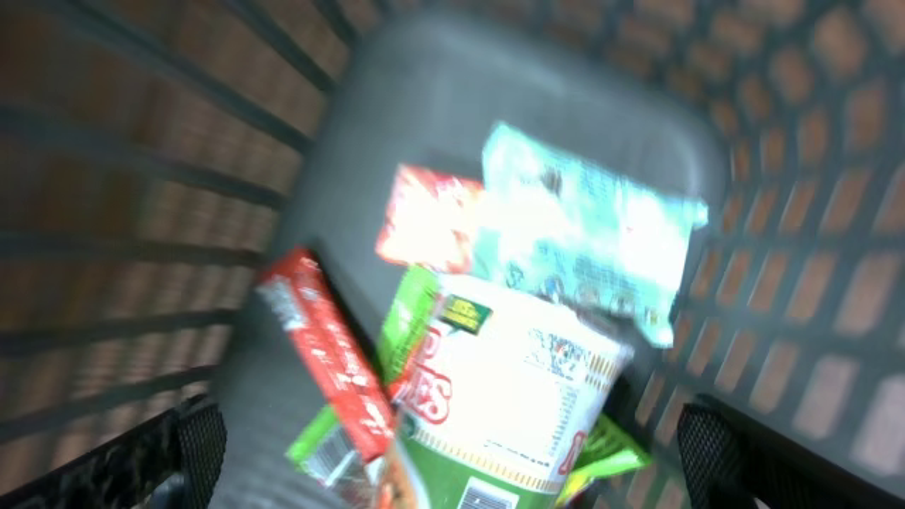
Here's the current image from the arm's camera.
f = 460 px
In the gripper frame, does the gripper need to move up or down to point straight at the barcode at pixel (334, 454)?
down

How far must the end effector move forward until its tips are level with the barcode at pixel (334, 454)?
approx. 11.0 centimeters

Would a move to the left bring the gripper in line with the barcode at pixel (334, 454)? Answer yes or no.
yes

